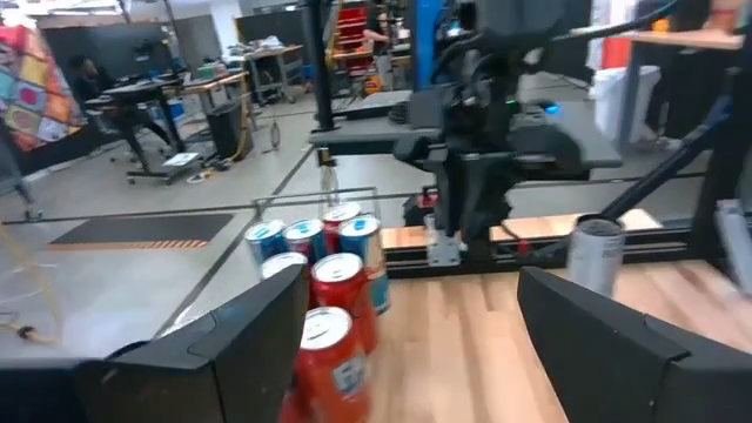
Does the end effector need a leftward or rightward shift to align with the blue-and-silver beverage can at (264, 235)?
left
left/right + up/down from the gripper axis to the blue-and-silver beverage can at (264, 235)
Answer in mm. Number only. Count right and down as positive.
(-162, 141)
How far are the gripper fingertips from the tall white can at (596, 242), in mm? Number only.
421
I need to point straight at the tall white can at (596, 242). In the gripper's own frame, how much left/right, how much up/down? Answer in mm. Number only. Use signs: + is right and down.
(246, 129)
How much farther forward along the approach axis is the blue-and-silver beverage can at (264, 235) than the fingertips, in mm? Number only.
363
